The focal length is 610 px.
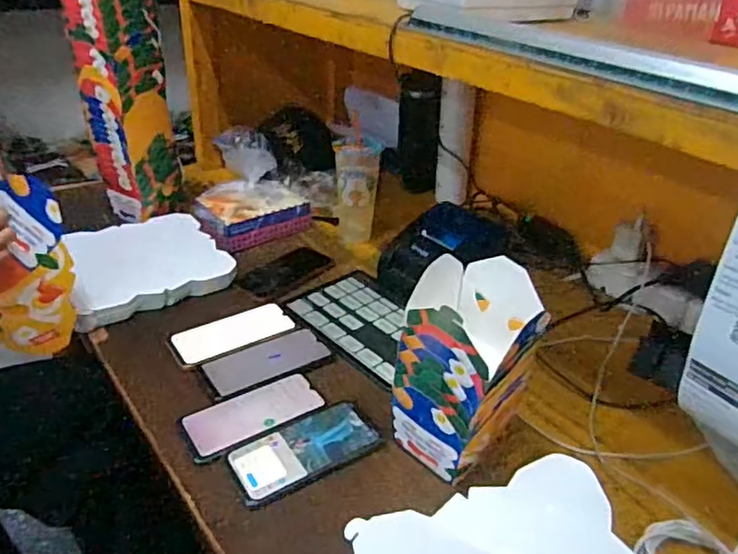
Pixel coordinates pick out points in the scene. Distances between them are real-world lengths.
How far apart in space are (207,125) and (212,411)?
2.565ft

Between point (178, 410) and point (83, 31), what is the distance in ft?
1.992

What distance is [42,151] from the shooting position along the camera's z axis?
1.847 metres

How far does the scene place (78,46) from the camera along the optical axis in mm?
947

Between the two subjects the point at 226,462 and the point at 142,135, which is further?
the point at 142,135

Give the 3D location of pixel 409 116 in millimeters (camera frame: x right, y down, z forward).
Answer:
(81, -324, 1225)

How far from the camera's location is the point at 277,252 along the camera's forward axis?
41.81 inches

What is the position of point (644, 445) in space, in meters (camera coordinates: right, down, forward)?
(0.323, 0.197, 0.710)

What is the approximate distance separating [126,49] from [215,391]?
0.552 metres

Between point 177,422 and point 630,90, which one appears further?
point 177,422

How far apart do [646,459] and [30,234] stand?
77.6cm

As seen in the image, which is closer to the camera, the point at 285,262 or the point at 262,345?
the point at 262,345

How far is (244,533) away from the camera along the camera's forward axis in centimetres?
58.3

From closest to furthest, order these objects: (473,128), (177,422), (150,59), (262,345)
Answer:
(177,422), (262,345), (150,59), (473,128)

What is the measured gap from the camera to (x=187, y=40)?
122.0 centimetres

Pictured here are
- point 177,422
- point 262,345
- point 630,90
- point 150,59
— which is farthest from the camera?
point 150,59

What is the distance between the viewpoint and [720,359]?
1.662ft

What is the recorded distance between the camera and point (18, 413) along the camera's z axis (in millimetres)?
942

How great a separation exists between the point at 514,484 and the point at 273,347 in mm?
369

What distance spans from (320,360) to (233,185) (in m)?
0.469

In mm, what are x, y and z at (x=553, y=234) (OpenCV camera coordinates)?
(321, -74, 1057)

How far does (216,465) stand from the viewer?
64.8cm

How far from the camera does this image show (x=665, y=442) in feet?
2.313
